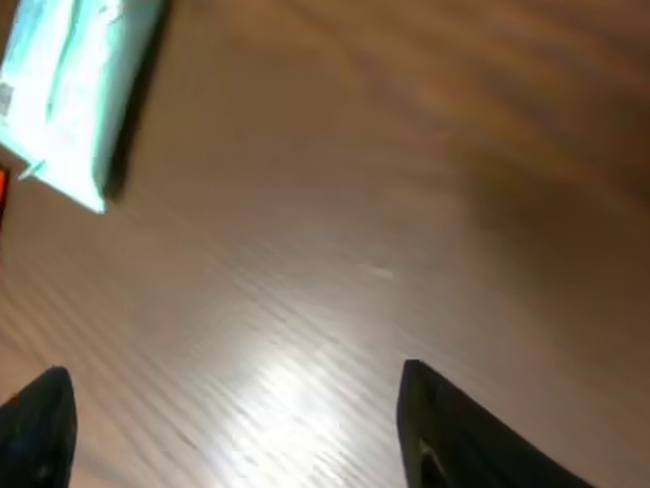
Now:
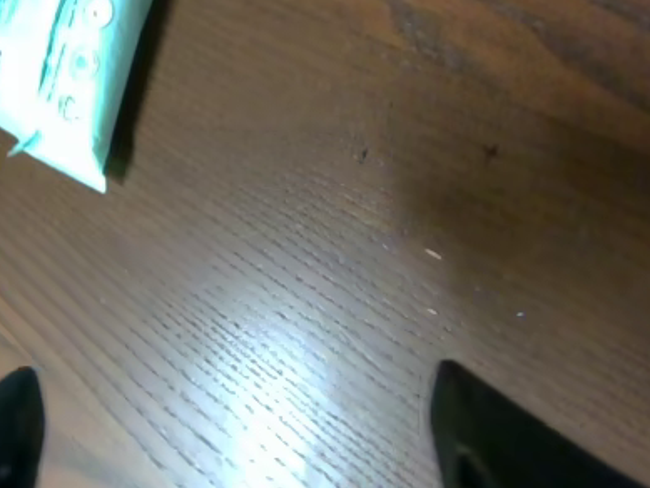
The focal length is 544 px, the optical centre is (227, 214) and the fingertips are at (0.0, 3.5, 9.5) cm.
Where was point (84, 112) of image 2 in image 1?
[84, 142]
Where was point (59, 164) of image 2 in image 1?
[63, 187]
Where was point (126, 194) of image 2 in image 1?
[121, 215]
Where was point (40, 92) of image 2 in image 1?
[47, 124]
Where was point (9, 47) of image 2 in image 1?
[21, 85]
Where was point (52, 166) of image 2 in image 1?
[57, 188]
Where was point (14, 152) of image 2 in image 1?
[24, 176]
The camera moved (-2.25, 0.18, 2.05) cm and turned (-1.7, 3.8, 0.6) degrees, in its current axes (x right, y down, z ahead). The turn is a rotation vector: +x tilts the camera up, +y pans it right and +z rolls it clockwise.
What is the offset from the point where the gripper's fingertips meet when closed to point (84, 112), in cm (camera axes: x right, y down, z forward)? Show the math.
Same point in image 1: (84, 142)
Lens distortion: small
Corrected for the turn = (84, 142) rotated by (1.7, -3.8, -0.6) degrees = (43, 126)
Disparity in x = 43 - 84 = -41 px
Pixels from centre = 43 - 227 = -184 px
Depth = (focal length × move right - pixels from centre × move ahead) / disparity = (544 × (-2.25) - (-184) × 2.05) / (-41) = (-1224 - (-377.2)) / (-41) = -846.8 / (-41) = 20.7 cm
Right of the camera = (x - centre x) × depth / focal length = (84 - 227) × 20.7 / 544 = -5.4 cm
Down from the camera = (y - centre y) × depth / focal length = (112 - 214) × 20.7 / 544 = -3.9 cm
From the fingertips = (right, down, depth) - fingertips = (-5.4, -3.9, 20.7) - (0.0, 3.5, 9.5) = (-5.4, -7.4, 11.2) cm
Would the fingertips close on that exact spot? no
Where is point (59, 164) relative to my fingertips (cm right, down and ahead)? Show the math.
Same point in image 1: (63, 187)
Lens distortion: small
Corrected for the turn = (63, 187) rotated by (1.7, -3.8, -0.6) degrees = (22, 172)
Disparity in x = 22 - 59 = -37 px
Pixels from centre = 22 - 227 = -205 px
Depth = (focal length × move right - pixels from centre × move ahead) / disparity = (544 × (-2.25) - (-205) × 2.05) / (-37) = (-1224 - (-420.25)) / (-37) = -803.75 / (-37) = 21.7 cm
Right of the camera = (x - centre x) × depth / focal length = (59 - 227) × 21.7 / 544 = -6.7 cm
Down from the camera = (y - centre y) × depth / focal length = (164 - 214) × 21.7 / 544 = -2.0 cm
From the fingertips = (right, down, depth) - fingertips = (-6.7, -2.0, 21.7) - (0.0, 3.5, 9.5) = (-6.7, -5.5, 12.2) cm
Would the fingertips close on that exact spot? no
